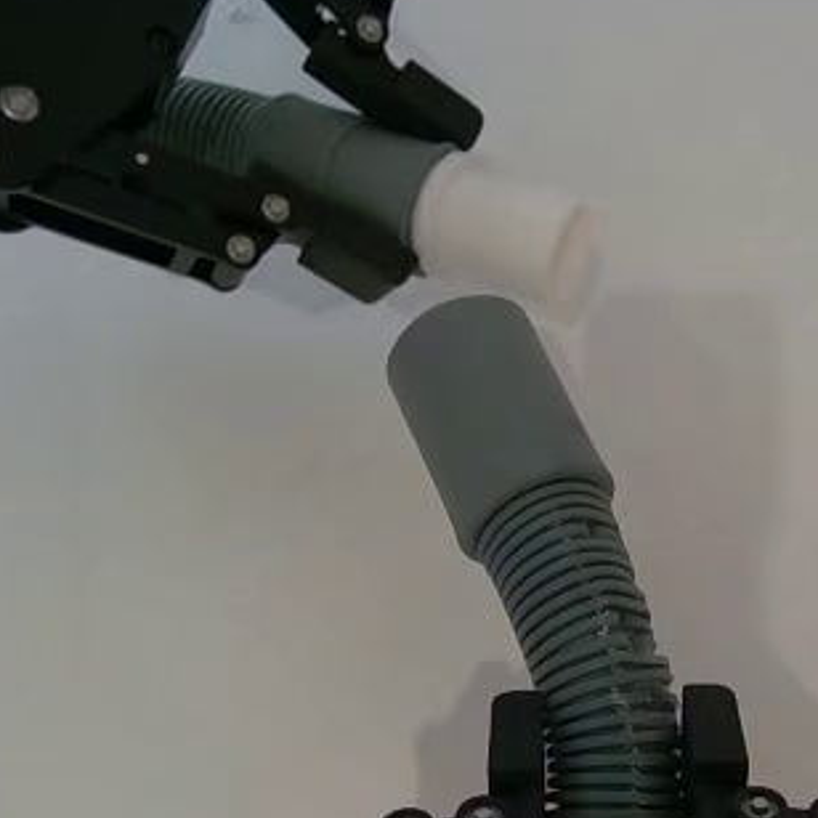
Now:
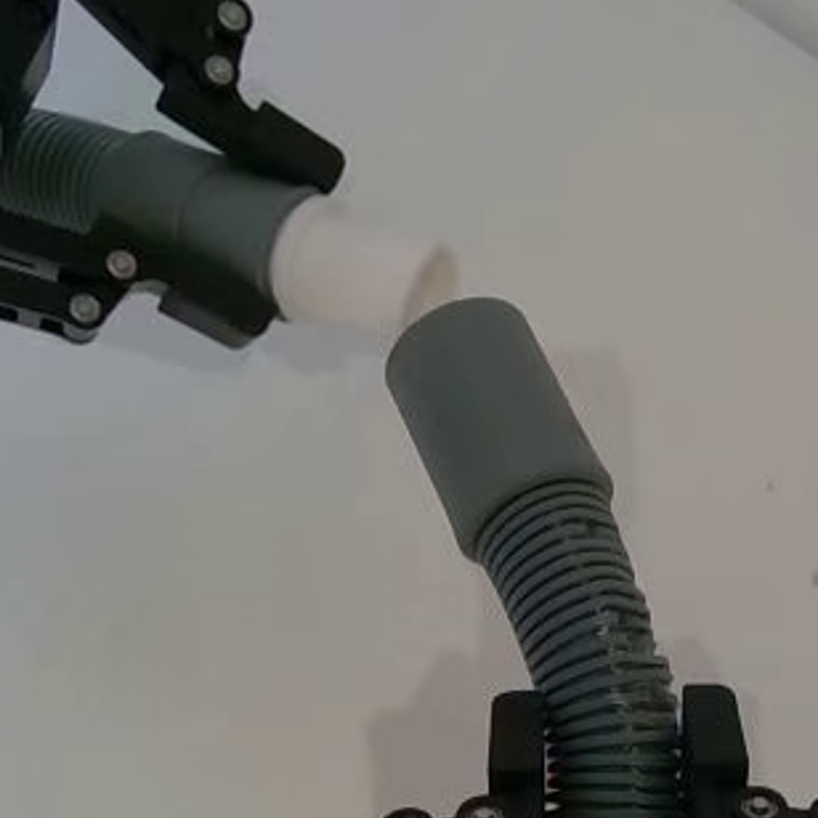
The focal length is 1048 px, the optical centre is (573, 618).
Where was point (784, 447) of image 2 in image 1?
out of view
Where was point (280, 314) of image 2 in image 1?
moved
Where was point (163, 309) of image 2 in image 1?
moved
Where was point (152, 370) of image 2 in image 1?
hidden
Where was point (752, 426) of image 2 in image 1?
out of view
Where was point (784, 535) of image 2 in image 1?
out of view
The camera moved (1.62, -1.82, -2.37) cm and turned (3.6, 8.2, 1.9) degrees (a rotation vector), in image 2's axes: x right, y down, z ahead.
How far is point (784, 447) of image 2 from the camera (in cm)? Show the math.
Same point in image 1: out of view, so can't triangulate
Depth by eye ≈ 24.8 cm
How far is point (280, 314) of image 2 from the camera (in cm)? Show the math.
Same point in image 1: it moved, so can't triangulate
Depth by eye ≈ 16.6 cm
